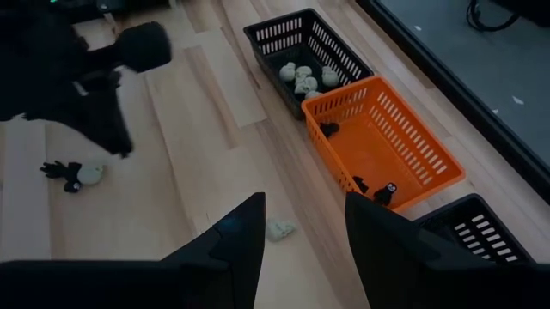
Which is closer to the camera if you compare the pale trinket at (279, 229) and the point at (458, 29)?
the pale trinket at (279, 229)
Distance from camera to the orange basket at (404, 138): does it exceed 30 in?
no
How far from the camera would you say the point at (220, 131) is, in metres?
approx. 0.365 m
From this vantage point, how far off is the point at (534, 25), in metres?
approx. 1.637 m
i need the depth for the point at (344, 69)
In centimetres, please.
approx. 38.7 cm
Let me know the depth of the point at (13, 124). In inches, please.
approx. 14.3 in
